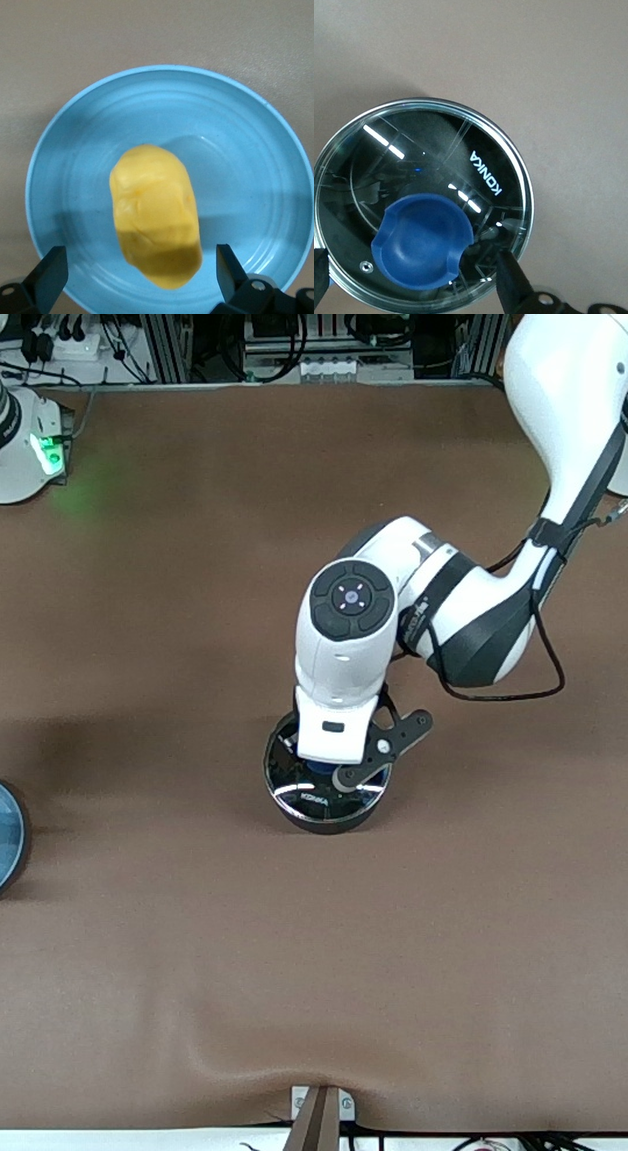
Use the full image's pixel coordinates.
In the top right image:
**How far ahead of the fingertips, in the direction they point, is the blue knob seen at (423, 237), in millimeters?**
roughly 11 millimeters

